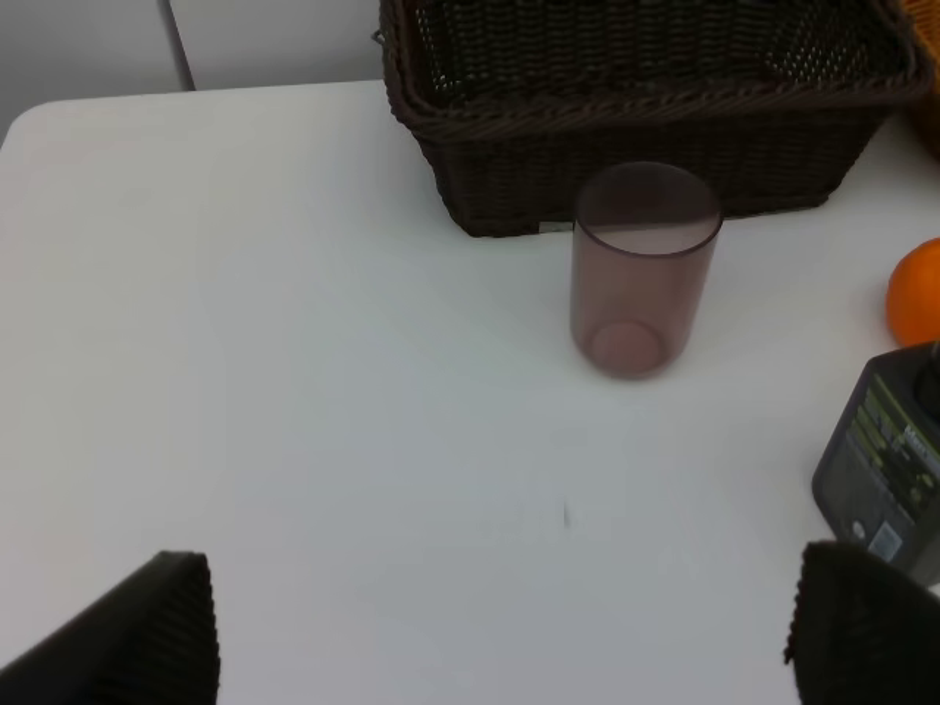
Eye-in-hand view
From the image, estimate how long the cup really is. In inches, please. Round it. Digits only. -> 4
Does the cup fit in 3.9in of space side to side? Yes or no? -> yes
